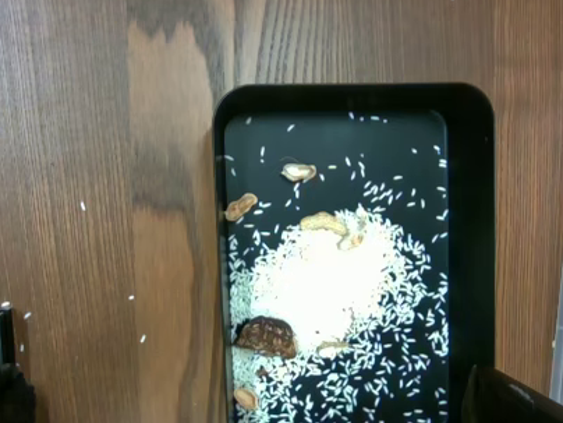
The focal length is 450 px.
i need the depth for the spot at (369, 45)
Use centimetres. About 33.9 centimetres from the camera.
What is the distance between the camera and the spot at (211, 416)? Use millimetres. Somewhere near 325 millimetres.
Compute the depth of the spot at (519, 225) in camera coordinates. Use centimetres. About 36.6 centimetres from the camera.
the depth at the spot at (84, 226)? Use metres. Maybe 0.304 metres.
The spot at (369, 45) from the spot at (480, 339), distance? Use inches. Roughly 8.9 inches.
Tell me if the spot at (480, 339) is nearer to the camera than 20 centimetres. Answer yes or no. No
